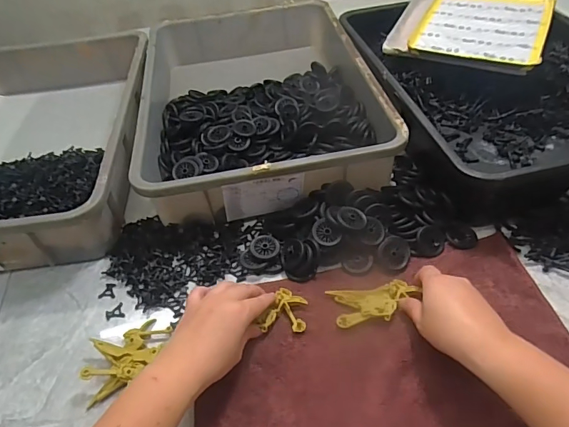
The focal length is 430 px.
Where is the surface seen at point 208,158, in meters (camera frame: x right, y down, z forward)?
(-0.113, -0.082, 0.649)

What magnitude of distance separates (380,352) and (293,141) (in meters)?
0.359

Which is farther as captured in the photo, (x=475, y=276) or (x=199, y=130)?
(x=199, y=130)

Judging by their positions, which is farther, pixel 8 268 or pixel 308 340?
pixel 8 268

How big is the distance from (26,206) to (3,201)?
39mm

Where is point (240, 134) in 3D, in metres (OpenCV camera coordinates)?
(-0.070, -0.126, 0.687)

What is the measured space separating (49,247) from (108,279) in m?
0.084

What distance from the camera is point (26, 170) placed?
69.1cm

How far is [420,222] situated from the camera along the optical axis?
541 millimetres

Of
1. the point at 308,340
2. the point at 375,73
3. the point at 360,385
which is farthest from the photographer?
the point at 375,73

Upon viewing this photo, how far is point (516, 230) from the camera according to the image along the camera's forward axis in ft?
1.781

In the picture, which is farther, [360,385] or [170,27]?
[170,27]

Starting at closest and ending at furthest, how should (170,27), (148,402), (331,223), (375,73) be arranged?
(148,402)
(331,223)
(375,73)
(170,27)

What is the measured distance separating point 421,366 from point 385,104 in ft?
1.152

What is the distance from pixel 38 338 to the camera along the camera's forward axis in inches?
19.94

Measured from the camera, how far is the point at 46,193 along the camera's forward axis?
0.647 m

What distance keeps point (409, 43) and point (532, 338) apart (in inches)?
19.76

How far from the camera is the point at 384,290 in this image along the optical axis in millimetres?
488

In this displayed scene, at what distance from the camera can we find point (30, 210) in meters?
0.638

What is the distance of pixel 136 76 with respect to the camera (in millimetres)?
729

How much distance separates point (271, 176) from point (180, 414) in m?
0.290

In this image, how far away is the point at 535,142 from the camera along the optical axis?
2.164 feet

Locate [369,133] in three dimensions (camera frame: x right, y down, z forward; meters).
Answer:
(0.128, -0.121, 0.650)
